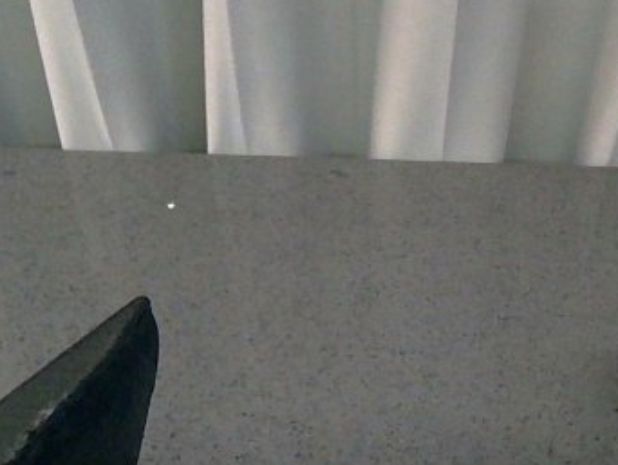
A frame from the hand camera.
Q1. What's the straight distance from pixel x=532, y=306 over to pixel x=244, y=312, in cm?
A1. ~19.4 centimetres

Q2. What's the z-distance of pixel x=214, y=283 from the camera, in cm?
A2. ~51.9 centimetres

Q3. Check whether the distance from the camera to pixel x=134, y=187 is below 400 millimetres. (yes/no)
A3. no

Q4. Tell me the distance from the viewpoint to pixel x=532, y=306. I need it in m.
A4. ~0.486 metres

